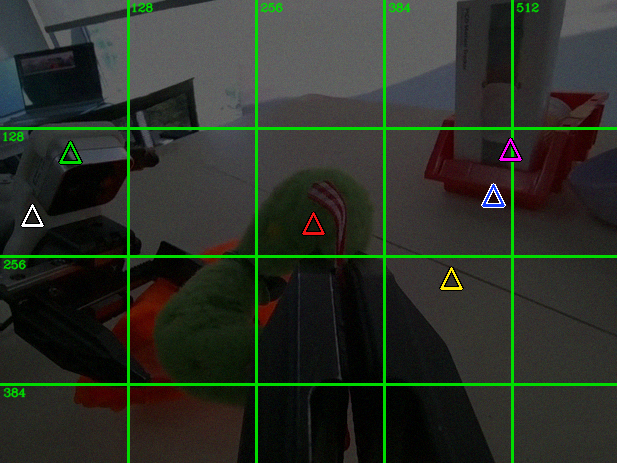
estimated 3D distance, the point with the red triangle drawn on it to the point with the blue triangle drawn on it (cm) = 35.4
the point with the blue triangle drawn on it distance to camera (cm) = 39.9
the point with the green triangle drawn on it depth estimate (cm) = 19.1
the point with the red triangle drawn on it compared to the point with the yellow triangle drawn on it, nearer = point with the red triangle drawn on it
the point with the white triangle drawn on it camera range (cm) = 20.9
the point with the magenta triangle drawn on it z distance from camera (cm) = 38.2
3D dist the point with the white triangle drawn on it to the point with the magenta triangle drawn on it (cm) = 40.4
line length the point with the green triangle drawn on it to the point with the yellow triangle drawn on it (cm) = 27.6
